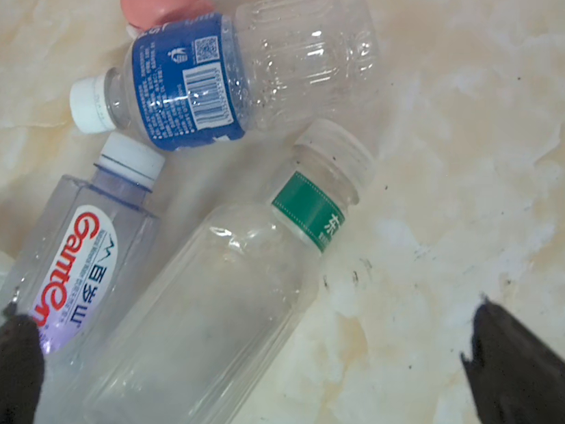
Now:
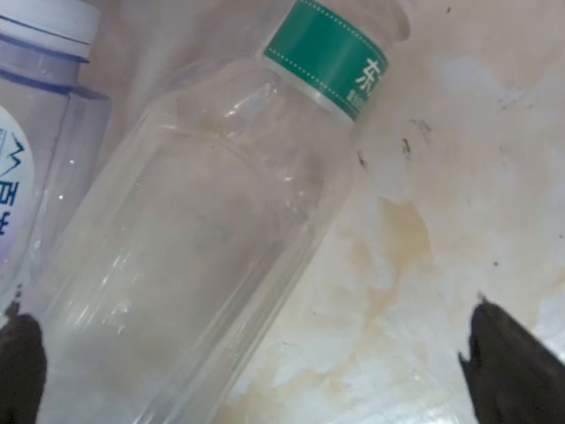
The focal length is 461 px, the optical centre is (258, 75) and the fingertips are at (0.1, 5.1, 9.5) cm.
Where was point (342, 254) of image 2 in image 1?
[308, 352]
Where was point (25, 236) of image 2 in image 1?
[101, 306]
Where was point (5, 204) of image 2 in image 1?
[96, 281]
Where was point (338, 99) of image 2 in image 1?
[313, 237]
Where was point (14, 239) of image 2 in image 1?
[95, 307]
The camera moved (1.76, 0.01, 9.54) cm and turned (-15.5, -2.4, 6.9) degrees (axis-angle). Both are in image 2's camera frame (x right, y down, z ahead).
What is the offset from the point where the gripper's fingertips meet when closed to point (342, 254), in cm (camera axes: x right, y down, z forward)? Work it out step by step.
In image 1: (308, 352)
Lens distortion: small, but non-square pixels can throw off triangulation
Depth ≈ 16.0 cm
Right of the camera ≈ 2.9 cm
Down from the camera ≈ 5.8 cm
Offset = (right, down, depth) - fingertips = (2.9, 5.8, 16.0) - (0.1, 5.1, 9.5) = (2.8, 0.7, 6.5) cm
Is that point where the fingertips would close? no
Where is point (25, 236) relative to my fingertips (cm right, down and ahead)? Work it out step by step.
In image 1: (101, 306)
Lens distortion: small
Without the rotation = (101, 306) rotated by (15.5, 2.4, -6.9) degrees = (154, 178)
Shift in x = 154 - 25 = 129 px
Pixels from centre = 154 - 258 = -104 px
Depth = (focal length × move right - pixels from centre × move ahead) / shift = (461 × 1.76 - (-104) × 9.54) / 129 = (811.36 - (-992.16)) / 129 = 1803.52 / 129 = 14.0 cm
Right of the camera ≈ -7.1 cm
Down from the camera ≈ 4.6 cm
Offset = (right, down, depth) - fingertips = (-7.1, 4.6, 14.0) - (0.1, 5.1, 9.5) = (-7.2, -0.5, 4.5) cm
Is that point where the fingertips would close? no
